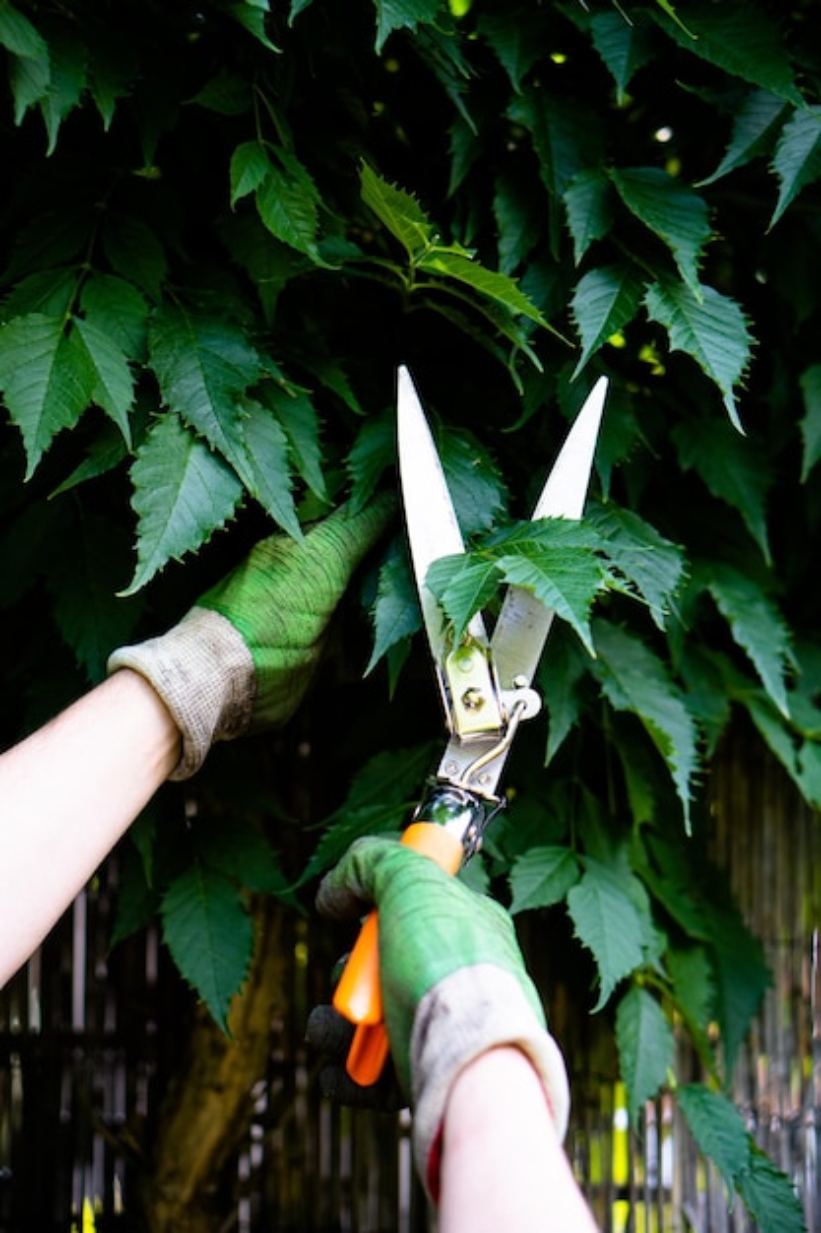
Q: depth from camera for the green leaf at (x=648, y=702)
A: 92.0 centimetres.
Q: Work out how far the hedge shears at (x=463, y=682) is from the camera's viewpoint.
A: 80.8 centimetres.
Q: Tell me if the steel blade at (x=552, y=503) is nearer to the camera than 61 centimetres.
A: No.
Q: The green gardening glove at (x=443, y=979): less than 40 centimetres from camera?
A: No.
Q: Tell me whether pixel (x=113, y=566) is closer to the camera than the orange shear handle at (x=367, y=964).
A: No.
